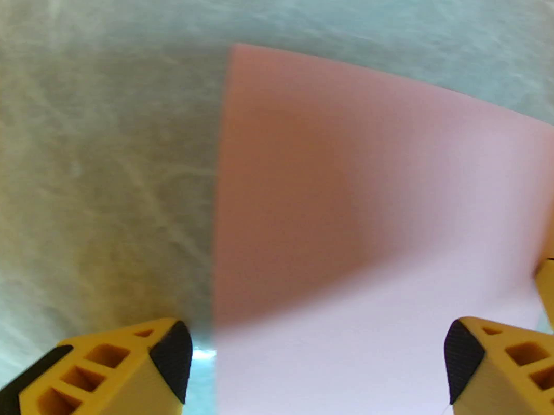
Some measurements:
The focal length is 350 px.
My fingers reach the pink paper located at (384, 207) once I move 3.2 cm right, 1.7 cm up and 3.3 cm forward.
